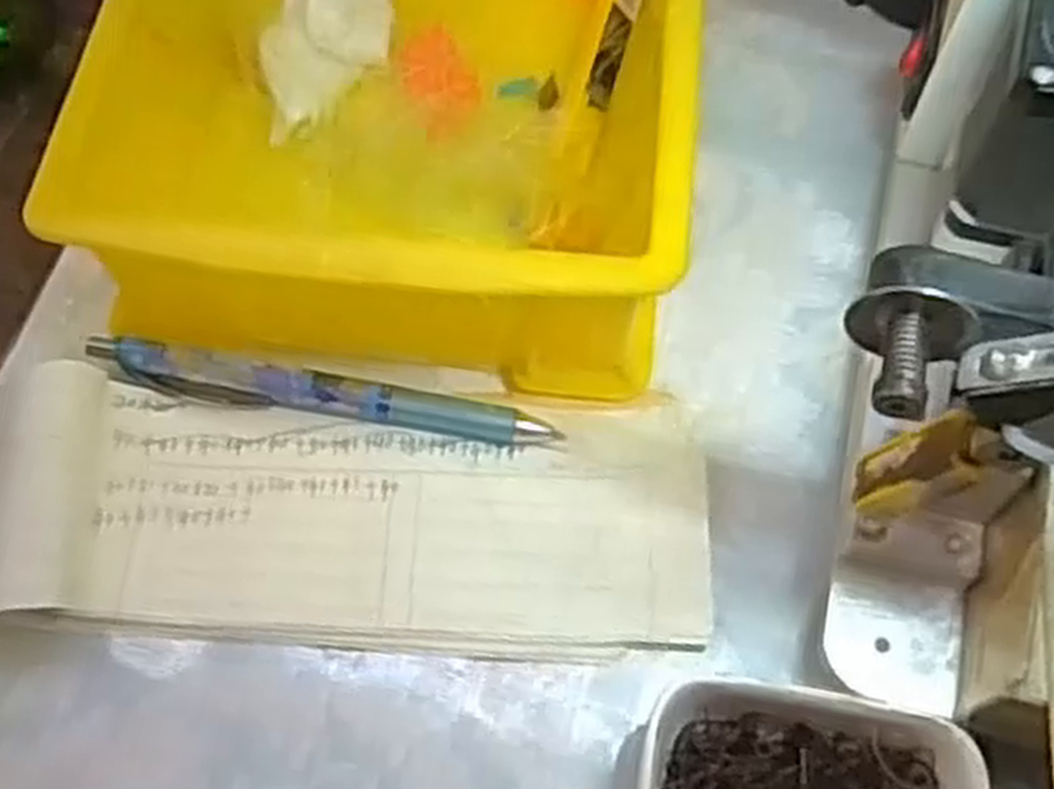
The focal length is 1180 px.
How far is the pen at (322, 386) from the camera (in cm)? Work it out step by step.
Edge pixels: (92, 359), (557, 434)
Physical size across the view ≈ 14.2 cm
Size in the image = √((557 - 92)² + (434 - 359)²) = 471 px
Depth = focal length · physical size / size in the image = 1180 · 14.2 / 471 = 35.6 cm
